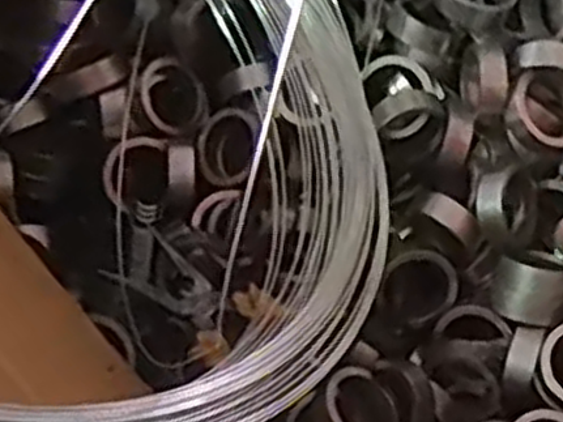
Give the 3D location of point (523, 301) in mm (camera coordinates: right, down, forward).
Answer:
(122, 46, 442)

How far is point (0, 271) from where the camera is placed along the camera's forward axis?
0.448 m

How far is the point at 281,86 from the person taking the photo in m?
0.510

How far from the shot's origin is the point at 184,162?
528mm

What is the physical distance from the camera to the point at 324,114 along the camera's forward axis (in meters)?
0.499

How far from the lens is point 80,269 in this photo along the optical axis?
23.22 inches

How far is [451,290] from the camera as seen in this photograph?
47.6 cm

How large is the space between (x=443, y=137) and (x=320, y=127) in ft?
0.223

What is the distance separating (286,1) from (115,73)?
0.104m

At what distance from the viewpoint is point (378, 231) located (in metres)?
0.437

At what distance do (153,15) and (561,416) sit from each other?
0.314m

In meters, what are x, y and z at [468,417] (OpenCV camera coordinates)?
(0.098, 0.108, 0.460)

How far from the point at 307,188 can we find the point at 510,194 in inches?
4.32

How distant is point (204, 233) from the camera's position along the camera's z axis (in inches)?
20.36

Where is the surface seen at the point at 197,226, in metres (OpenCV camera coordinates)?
(-0.046, 0.009, 0.528)

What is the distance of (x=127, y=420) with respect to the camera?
33.1cm
